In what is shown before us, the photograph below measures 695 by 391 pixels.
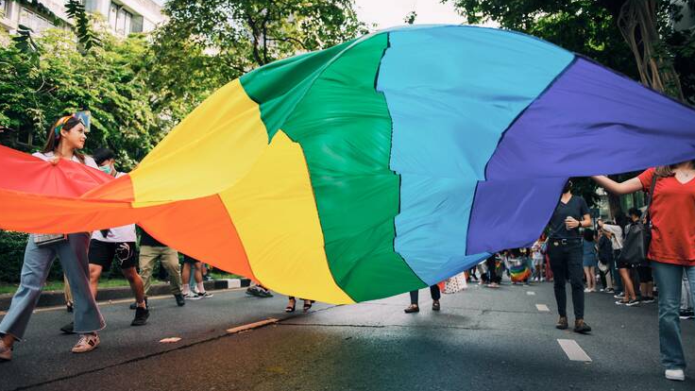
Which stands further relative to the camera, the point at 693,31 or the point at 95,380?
the point at 693,31

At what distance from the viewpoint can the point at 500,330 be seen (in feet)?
19.4

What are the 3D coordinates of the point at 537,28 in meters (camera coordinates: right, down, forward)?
(6.38, -5.58, 16.83)

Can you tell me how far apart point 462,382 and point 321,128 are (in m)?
2.13

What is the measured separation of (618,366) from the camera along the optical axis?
4212 mm

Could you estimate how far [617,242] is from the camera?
10.9 metres

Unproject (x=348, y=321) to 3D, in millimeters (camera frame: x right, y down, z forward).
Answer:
(18, 1610, 6411)

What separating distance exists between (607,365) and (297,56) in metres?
3.59

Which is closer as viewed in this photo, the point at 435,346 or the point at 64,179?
the point at 64,179

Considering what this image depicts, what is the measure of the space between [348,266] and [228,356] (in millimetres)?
1386

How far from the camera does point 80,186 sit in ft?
13.6

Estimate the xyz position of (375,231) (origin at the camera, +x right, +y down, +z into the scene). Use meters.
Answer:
(0.22, 0.29, 4.00)

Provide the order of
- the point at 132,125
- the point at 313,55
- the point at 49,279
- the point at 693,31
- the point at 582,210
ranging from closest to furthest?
the point at 313,55
the point at 582,210
the point at 49,279
the point at 693,31
the point at 132,125

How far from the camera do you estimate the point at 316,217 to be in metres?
4.06

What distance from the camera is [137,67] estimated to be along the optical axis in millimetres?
18962

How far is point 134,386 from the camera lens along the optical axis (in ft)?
11.1

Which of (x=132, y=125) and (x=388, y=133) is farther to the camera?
(x=132, y=125)

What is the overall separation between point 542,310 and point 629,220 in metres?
3.55

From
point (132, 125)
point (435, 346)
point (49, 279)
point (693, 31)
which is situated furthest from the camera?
point (132, 125)

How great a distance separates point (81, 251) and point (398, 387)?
114 inches

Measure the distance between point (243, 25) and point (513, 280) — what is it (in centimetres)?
1212

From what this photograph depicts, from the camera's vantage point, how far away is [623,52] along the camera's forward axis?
15.7 m

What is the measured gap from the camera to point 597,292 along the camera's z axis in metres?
12.9
